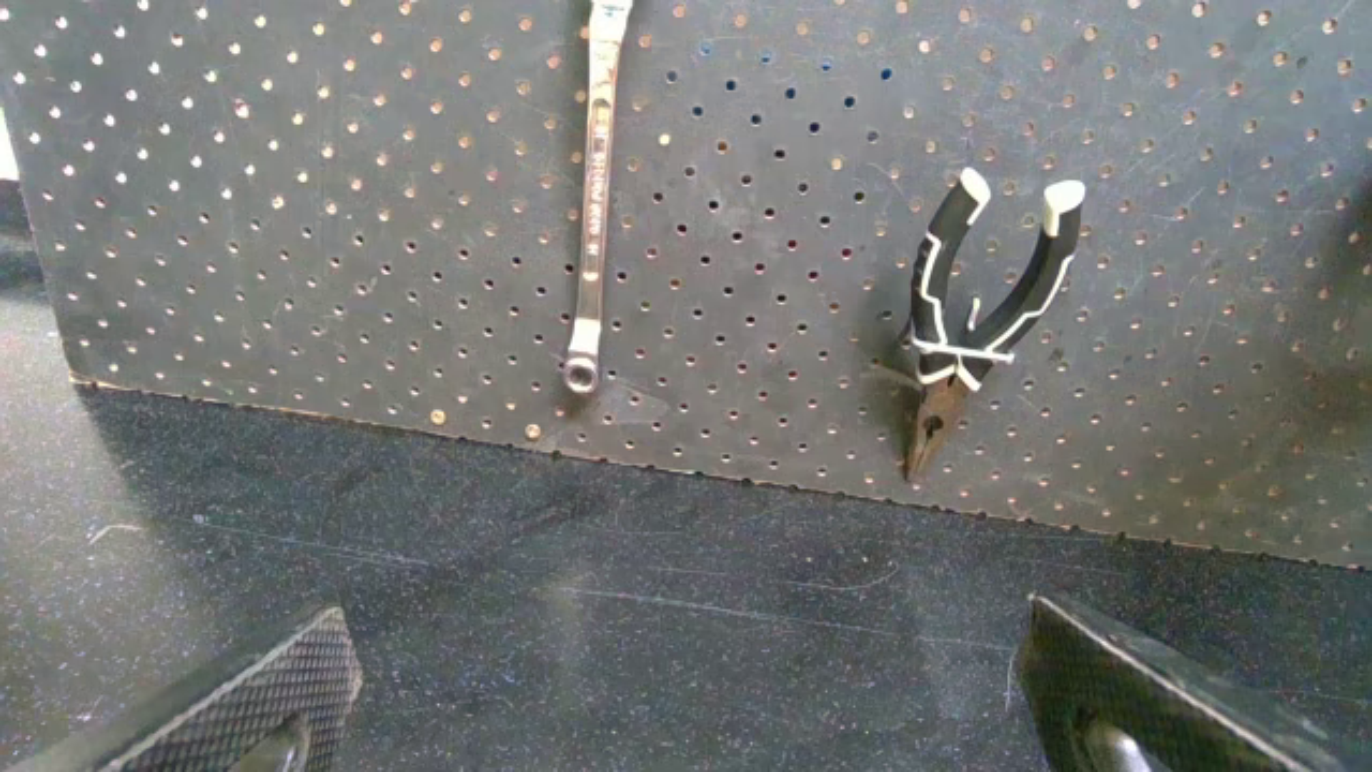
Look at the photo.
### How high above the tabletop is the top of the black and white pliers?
17.6 cm

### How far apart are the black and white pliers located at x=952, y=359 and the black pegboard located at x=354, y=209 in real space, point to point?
28.7 cm

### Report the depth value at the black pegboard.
33.1 cm

